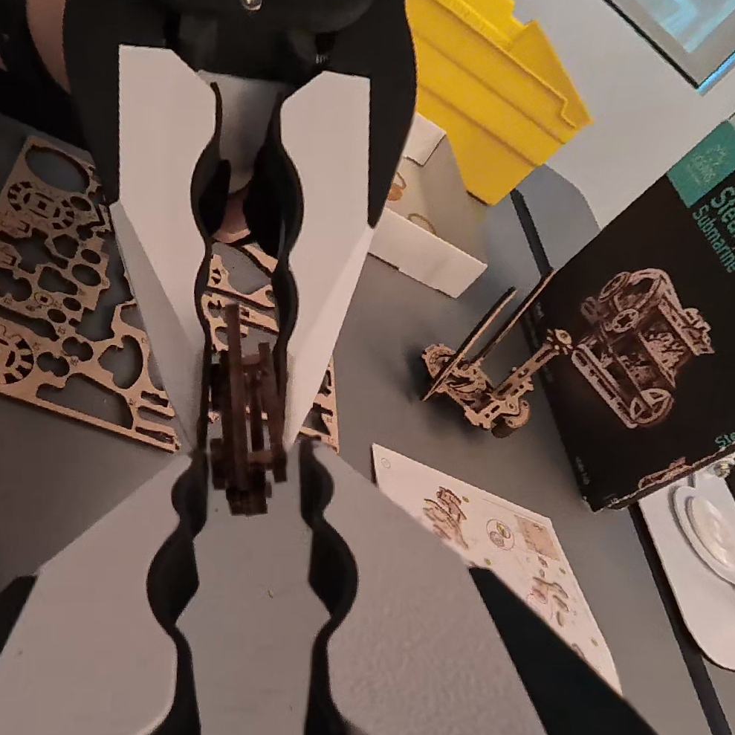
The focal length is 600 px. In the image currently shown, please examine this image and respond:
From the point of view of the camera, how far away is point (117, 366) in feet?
0.838

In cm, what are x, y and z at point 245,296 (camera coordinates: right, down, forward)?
(-7.0, -3.5, 33.8)

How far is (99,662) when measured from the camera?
6.7cm

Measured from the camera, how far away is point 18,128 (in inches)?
12.38

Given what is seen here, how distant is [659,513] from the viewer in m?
0.490

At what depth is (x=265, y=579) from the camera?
23.2cm

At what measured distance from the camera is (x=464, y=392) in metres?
0.394

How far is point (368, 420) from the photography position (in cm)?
34.5

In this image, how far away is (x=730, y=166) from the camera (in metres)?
0.456

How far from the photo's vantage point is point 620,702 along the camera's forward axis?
73 millimetres
